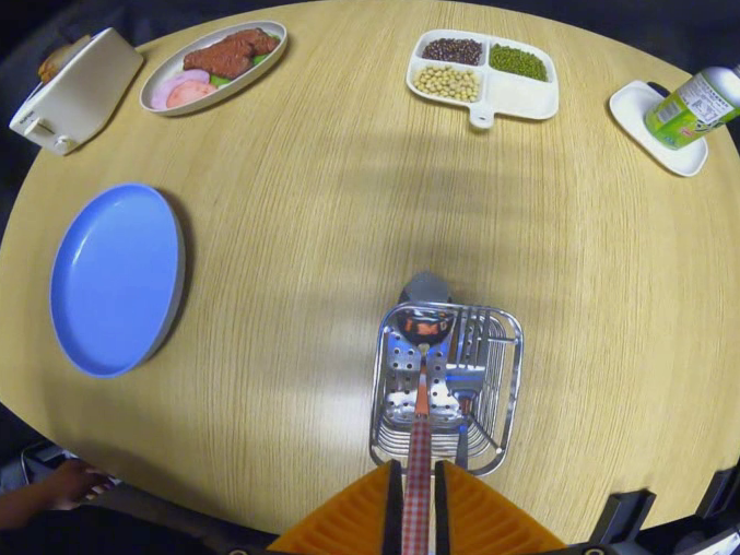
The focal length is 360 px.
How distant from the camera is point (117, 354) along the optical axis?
11.75 inches

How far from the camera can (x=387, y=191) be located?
302 mm

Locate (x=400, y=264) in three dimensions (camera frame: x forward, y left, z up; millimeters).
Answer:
(290, -24, 12)

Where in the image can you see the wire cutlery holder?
(507,374)

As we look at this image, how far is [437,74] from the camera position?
30.6 centimetres

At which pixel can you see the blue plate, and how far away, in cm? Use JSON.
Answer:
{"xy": [115, 279], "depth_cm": 31.5}

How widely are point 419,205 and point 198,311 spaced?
0.740 ft

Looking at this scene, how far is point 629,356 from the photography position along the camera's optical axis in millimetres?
253

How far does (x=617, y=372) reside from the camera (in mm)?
252

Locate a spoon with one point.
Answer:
(419,396)

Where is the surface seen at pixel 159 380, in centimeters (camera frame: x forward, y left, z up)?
(30.1, 21.7, -10.8)

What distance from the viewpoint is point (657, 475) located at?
223mm

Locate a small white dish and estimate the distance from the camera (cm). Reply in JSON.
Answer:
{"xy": [688, 160], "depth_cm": 26.8}

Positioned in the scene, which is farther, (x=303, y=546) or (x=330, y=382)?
(x=330, y=382)

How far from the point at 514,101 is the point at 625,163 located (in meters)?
0.14

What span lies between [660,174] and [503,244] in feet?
0.72

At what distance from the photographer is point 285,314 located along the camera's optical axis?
0.968 ft

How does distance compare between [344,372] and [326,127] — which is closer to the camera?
[344,372]

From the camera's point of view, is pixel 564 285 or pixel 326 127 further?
pixel 326 127

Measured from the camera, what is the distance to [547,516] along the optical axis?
0.23 metres

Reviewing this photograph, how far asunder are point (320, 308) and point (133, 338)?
203 mm

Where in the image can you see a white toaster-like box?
[77,92]
